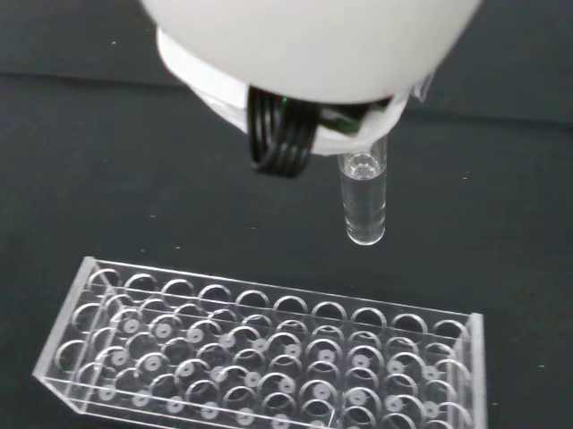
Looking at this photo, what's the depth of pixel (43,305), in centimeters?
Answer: 41.3 cm
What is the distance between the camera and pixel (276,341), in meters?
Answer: 0.389 m
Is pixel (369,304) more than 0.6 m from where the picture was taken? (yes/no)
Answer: no
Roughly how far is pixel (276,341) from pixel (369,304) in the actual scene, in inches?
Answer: 2.9 in
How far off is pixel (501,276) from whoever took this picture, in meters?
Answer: 0.423 m
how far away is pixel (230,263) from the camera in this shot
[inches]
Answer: 17.0 in
